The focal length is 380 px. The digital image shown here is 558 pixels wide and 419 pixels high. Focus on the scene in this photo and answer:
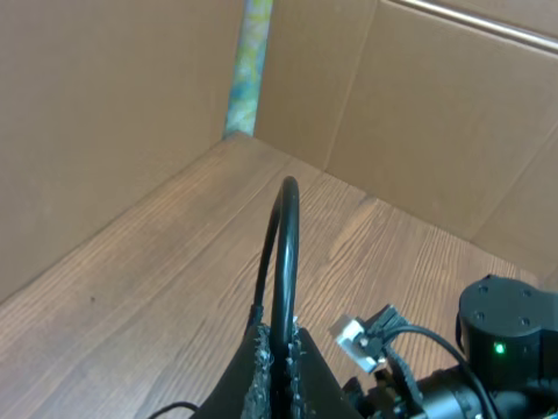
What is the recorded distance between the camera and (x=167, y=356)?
0.553 m

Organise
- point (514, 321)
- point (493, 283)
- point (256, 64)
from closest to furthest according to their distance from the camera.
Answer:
point (514, 321), point (493, 283), point (256, 64)

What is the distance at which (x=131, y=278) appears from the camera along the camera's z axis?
2.083ft

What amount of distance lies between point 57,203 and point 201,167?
355 millimetres

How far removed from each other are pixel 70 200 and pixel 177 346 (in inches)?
11.04

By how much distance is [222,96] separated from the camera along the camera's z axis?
2.816ft

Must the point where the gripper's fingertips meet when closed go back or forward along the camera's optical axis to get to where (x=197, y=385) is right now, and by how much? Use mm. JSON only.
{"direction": "forward", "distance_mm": 438}

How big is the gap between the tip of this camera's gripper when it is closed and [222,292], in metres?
0.573

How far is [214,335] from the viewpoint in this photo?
591mm

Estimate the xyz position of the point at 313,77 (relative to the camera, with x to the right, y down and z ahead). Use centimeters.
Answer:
(7.6, -29.5, 84.1)

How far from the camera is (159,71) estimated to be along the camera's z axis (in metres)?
0.637

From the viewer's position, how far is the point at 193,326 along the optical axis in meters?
0.595

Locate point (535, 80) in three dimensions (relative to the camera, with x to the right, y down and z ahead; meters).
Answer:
(0.455, -0.228, 0.657)

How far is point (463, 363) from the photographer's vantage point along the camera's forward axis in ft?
0.971

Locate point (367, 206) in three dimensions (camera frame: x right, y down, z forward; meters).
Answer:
(0.212, -0.007, 0.900)

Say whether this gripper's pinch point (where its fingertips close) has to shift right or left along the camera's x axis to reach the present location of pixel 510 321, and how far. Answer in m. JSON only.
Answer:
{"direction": "right", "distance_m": 0.159}

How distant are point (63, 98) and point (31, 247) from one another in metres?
0.230

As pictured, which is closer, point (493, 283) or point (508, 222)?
point (493, 283)

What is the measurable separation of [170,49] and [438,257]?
2.237 feet

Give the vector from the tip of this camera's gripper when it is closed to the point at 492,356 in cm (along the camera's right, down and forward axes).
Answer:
(15.1, 7.0, 16.8)

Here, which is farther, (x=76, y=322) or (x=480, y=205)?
(x=480, y=205)

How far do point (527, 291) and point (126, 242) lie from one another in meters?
0.615

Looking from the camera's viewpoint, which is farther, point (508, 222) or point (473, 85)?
point (508, 222)

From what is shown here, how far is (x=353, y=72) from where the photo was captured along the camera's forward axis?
79.4cm

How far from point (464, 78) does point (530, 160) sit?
0.210 m

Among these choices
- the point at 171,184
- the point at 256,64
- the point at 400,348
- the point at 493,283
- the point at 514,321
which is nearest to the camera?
the point at 514,321

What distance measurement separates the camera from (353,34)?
75.6cm
